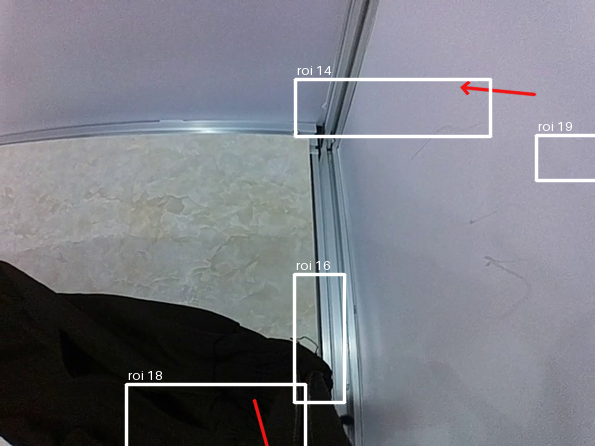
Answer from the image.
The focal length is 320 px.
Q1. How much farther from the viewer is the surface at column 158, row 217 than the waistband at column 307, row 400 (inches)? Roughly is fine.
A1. Around 12 inches deeper.

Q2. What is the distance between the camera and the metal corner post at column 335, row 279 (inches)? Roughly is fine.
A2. I'd estimate 16 inches.

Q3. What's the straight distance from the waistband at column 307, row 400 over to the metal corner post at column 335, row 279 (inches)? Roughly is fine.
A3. My estimate is 13 inches.

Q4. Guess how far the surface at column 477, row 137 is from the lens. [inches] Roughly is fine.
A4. About 6 inches from the camera.

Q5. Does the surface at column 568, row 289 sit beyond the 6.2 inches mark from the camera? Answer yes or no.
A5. No.

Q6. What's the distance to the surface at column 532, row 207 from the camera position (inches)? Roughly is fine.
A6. About 5 inches.

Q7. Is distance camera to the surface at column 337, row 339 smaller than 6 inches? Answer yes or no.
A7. No.

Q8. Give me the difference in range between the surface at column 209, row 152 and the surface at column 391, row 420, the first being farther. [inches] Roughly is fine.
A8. The surface at column 209, row 152 is farther by 8 inches.

